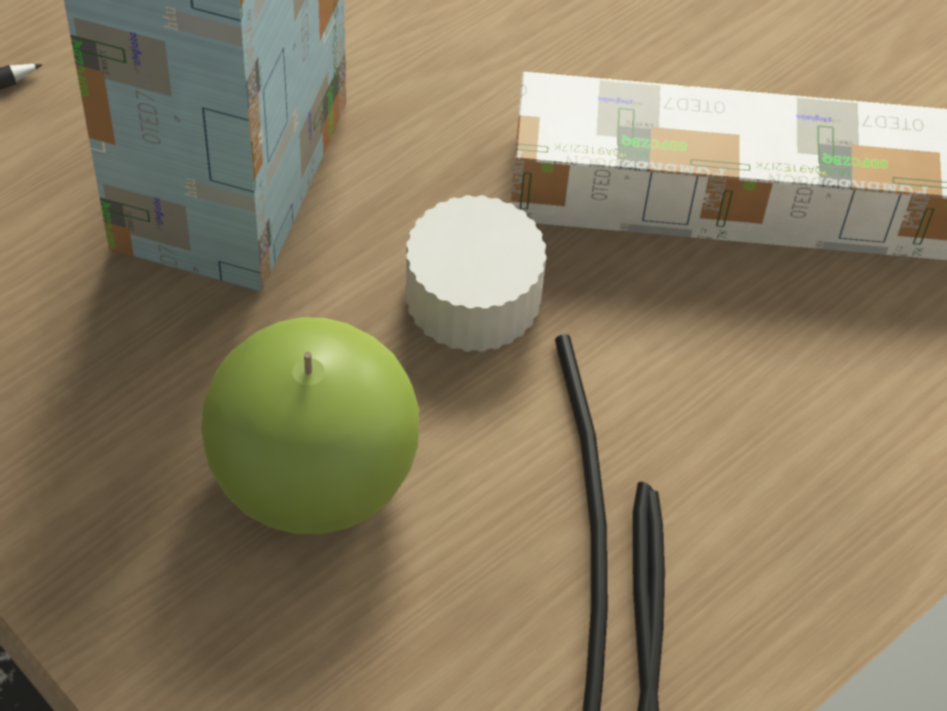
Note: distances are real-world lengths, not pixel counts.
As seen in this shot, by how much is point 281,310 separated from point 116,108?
0.106 meters

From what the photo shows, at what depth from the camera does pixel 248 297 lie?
77.4 cm

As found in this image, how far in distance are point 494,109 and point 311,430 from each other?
0.213m

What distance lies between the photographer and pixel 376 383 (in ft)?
2.233

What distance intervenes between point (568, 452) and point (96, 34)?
0.730 feet

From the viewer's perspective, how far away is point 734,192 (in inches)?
30.39

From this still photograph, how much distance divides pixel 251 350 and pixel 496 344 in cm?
11.3

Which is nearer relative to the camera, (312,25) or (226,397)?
(226,397)

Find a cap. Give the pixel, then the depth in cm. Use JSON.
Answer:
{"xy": [474, 273], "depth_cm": 75.0}

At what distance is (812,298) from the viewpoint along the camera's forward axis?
30.89 inches

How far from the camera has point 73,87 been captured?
827 millimetres

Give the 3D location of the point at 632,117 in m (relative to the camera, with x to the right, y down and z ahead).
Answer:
(0.061, -0.091, 0.779)

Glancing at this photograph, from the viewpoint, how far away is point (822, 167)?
77.0 cm

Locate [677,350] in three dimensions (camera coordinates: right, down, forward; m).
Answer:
(0.076, -0.002, 0.769)

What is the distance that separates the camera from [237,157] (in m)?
0.710

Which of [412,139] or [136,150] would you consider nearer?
[136,150]

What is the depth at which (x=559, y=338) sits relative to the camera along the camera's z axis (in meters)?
0.763

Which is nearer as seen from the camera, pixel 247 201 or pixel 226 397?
pixel 226 397
